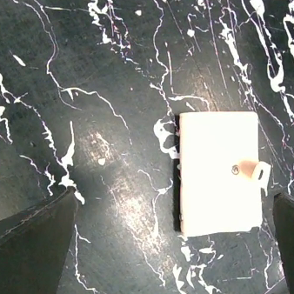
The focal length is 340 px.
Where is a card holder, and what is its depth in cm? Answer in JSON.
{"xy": [221, 171], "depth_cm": 29.5}
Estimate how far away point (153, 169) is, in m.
0.287
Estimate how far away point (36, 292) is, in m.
0.109
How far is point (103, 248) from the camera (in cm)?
27.2
